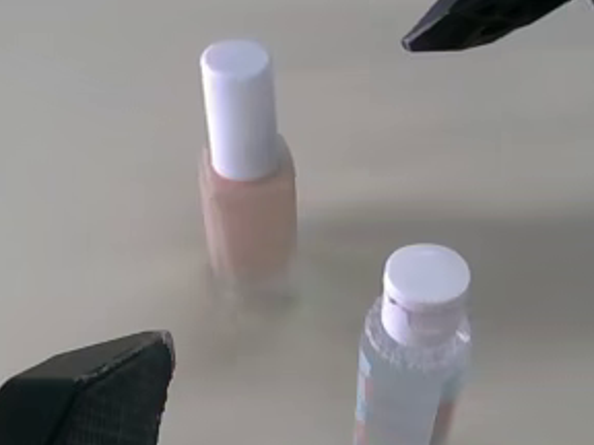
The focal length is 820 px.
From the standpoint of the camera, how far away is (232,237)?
31.3cm

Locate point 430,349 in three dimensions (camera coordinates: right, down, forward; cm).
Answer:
(3.6, 3.4, 21.9)

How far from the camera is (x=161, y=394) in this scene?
0.10 meters

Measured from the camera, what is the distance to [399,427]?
24.5 centimetres

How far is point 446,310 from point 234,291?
0.15 meters

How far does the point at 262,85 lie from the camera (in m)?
0.28

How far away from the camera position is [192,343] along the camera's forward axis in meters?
0.33

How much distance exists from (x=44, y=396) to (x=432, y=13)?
0.22m

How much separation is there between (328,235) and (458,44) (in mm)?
126

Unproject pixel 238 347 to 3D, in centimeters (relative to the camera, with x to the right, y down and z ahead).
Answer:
(-2.3, 5.0, 32.9)

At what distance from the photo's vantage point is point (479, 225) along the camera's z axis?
0.37 meters

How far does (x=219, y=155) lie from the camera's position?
0.960 ft

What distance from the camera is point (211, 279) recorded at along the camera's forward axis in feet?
1.17

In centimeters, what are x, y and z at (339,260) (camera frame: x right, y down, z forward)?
(1.9, 1.7, 35.9)

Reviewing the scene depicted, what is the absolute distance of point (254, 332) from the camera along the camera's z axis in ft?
1.09
